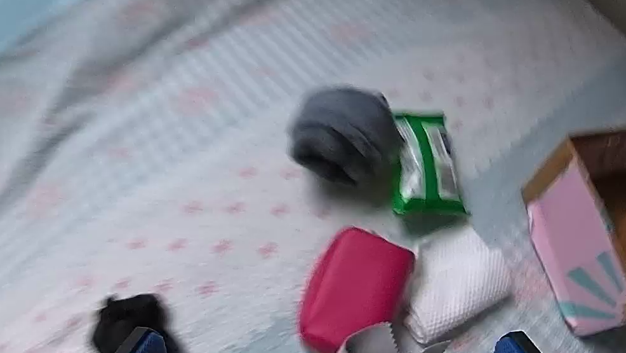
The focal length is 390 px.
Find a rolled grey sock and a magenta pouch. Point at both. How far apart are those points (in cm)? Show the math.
Rolled grey sock: pixel (340, 140), depth ≈ 30.8 cm
Magenta pouch: pixel (353, 287), depth ≈ 28.8 cm
Difference in the image plane ≈ 11.3 cm
Depth difference = 30.8 − 28.8 = 2.0 cm
Total distance = √(difference in the image plane² + depth difference²) = √(11.3² + 2.0²) = 11.5 cm
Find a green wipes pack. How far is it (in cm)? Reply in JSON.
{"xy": [426, 166], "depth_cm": 34.0}
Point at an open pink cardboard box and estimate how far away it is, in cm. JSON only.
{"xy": [578, 239], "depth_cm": 30.1}
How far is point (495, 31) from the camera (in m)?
0.483
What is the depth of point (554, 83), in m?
0.456
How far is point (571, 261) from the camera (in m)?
0.315
